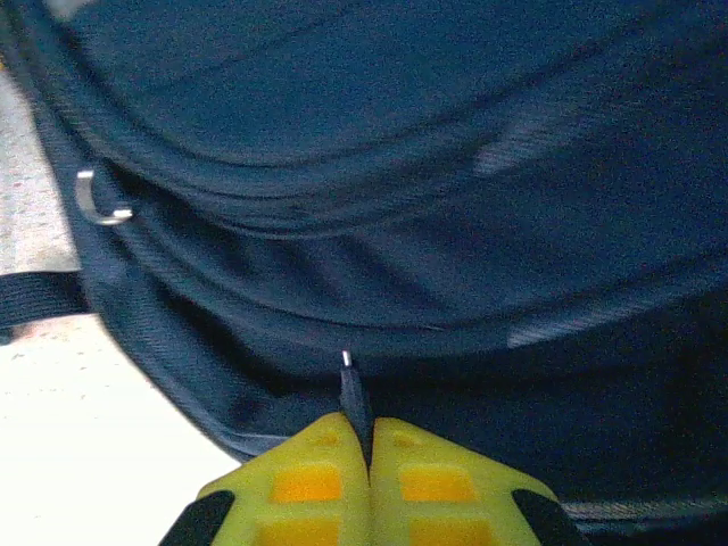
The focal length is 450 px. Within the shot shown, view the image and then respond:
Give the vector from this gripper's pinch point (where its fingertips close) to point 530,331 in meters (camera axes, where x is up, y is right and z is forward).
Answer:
(0.023, 0.034, 0.003)

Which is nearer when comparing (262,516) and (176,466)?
(262,516)

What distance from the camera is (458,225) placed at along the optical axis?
9.6 centimetres

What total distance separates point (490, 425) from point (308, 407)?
0.158ft

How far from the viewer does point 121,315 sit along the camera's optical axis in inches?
4.95

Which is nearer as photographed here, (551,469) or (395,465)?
(395,465)

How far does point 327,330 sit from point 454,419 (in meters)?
0.039

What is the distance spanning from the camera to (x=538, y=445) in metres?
0.106

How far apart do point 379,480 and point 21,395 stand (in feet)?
0.782

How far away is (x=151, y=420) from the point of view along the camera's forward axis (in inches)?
8.09

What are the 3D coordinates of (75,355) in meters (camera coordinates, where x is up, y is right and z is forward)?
(-0.039, -0.145, 0.221)

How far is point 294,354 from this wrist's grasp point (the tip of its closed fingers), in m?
0.039

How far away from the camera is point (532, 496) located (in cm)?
6.1

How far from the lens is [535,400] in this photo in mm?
110

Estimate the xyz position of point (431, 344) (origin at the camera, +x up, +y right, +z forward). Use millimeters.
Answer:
(-15, 15, 102)

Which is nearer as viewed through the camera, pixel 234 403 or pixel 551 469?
pixel 551 469

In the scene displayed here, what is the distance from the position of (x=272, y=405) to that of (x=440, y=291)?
0.059m

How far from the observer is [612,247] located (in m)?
0.092

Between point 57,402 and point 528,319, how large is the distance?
23.0cm

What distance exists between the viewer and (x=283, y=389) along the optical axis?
0.127 m

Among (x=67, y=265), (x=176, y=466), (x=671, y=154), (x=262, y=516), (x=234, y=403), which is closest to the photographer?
(x=262, y=516)

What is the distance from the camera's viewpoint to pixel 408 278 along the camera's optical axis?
0.334 ft

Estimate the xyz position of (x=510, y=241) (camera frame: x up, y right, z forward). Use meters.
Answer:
(0.008, 0.031, 0.095)

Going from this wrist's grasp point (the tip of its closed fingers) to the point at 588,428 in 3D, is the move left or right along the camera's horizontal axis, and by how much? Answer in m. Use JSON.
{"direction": "right", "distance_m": 0.052}

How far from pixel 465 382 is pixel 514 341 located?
21mm

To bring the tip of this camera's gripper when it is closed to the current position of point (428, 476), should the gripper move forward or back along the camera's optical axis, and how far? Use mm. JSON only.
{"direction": "back", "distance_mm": 22}

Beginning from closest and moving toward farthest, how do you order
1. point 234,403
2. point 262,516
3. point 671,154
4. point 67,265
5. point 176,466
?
point 262,516
point 671,154
point 234,403
point 176,466
point 67,265
